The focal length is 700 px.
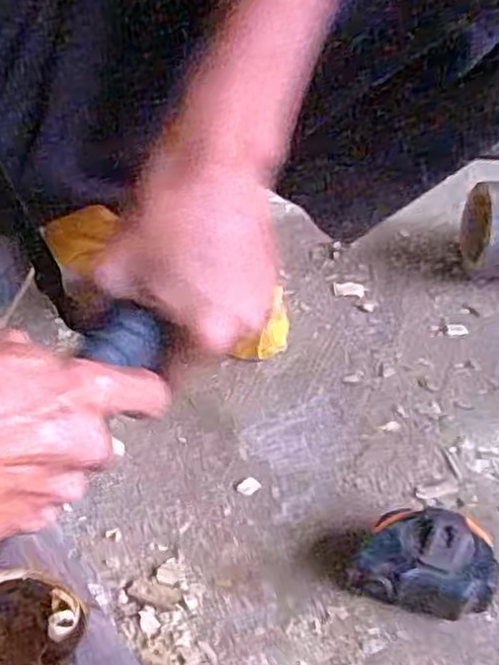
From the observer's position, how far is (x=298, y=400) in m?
0.522

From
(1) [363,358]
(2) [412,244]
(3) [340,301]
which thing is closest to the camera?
(1) [363,358]

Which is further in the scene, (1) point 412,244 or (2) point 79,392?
(1) point 412,244

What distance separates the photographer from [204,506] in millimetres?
442

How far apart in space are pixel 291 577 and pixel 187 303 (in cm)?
18.5

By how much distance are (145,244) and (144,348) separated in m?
0.044

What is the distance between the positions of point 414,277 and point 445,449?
0.208 m

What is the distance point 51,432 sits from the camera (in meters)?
0.253

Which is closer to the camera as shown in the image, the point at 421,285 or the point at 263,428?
the point at 263,428

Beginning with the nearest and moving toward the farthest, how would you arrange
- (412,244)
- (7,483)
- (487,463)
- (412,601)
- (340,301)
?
(7,483) → (412,601) → (487,463) → (340,301) → (412,244)

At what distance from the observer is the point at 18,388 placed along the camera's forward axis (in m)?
0.249

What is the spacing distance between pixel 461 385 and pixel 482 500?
0.109 meters

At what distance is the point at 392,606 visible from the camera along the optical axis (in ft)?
1.235

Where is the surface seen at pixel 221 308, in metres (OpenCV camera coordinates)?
(-0.013, -0.009, 0.312)

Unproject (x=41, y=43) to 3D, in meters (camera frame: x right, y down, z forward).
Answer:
(-0.107, -0.145, 0.377)

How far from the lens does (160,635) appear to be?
36.4cm

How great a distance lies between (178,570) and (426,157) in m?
0.305

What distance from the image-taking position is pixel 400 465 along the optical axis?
0.469 metres

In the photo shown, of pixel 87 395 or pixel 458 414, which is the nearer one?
pixel 87 395

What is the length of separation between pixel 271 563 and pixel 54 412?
0.206 meters

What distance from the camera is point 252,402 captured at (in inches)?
20.45

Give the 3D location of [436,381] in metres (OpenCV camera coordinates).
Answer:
(0.136, 0.039, 0.537)

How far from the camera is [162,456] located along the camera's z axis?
0.478m
